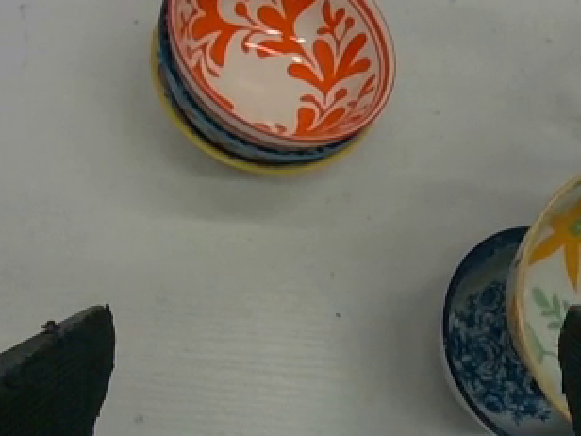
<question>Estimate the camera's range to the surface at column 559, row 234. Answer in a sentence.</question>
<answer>It's about 34 cm away.</answer>
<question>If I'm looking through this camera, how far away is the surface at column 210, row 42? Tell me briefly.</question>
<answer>Somewhere near 39 cm.</answer>
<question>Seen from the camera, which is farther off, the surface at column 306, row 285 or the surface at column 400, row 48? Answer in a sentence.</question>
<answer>The surface at column 400, row 48 is farther.</answer>
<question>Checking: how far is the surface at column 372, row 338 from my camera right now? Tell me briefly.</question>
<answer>Around 40 cm.</answer>
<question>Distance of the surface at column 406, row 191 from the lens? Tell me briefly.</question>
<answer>Somewhere near 44 cm.</answer>
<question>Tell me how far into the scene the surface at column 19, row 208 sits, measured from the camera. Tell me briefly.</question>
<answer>About 38 cm from the camera.</answer>
